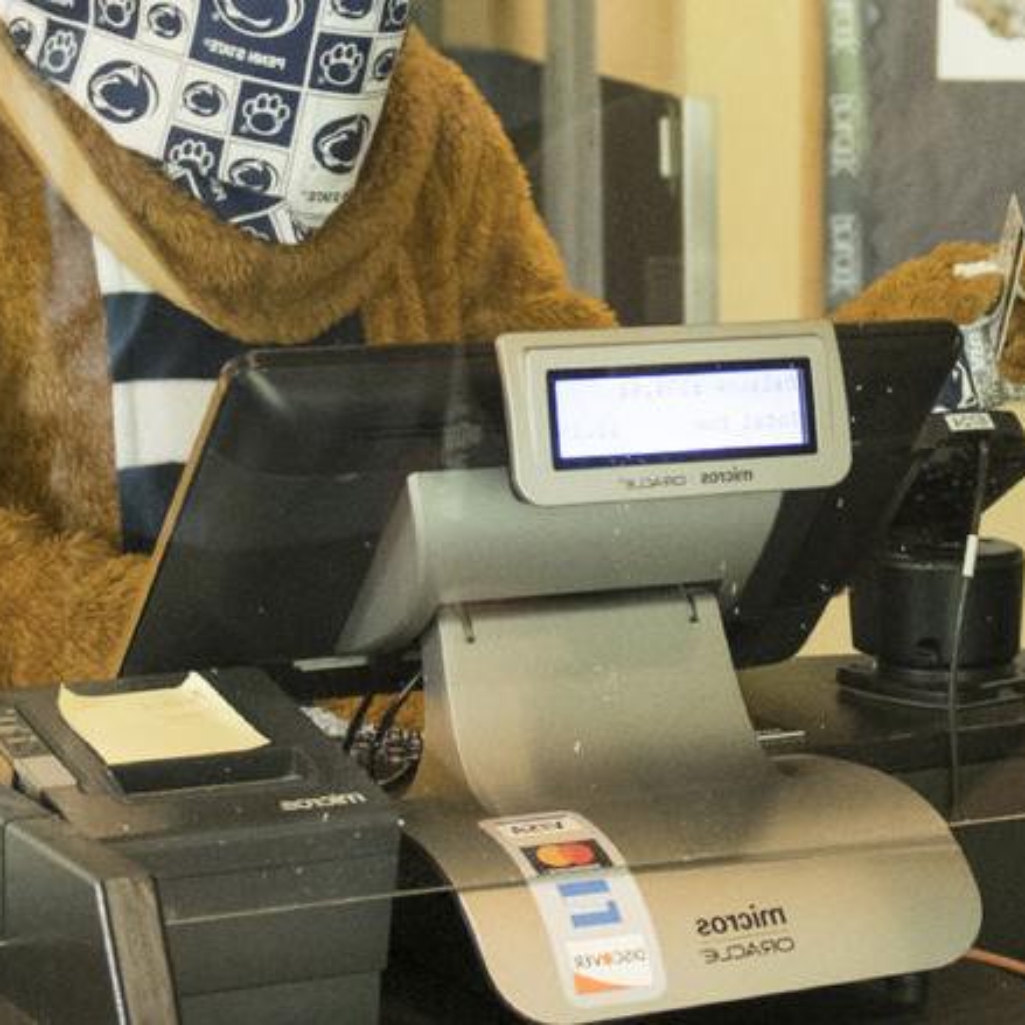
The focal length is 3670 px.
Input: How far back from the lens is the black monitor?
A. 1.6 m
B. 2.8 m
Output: A
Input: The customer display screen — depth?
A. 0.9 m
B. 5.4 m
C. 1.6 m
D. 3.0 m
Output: C
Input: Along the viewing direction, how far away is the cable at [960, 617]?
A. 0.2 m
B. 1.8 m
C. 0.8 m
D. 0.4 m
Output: B
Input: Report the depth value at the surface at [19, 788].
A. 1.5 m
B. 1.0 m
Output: A
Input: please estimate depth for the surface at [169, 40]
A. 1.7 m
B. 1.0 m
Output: A
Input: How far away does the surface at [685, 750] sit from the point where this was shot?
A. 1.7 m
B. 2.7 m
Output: A
